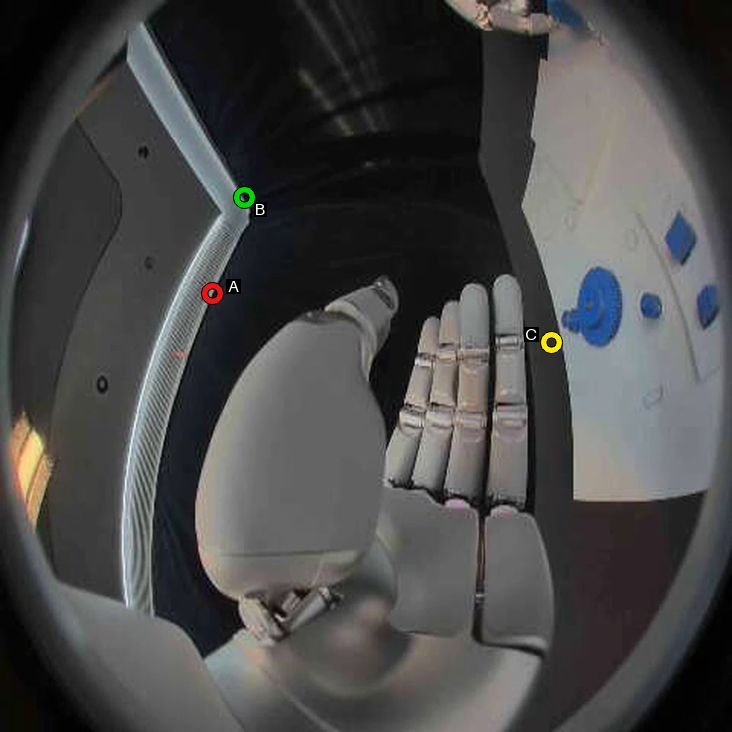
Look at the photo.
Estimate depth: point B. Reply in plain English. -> The image puts point B at a depth of 1320 millimeters.
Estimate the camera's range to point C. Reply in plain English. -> Point C is at a depth of 225 millimeters.
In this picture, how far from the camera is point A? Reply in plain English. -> The camera is separated from point A by 1176 millimeters.
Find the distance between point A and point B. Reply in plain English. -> As the crow flies, point A to point B is 738 millimeters.
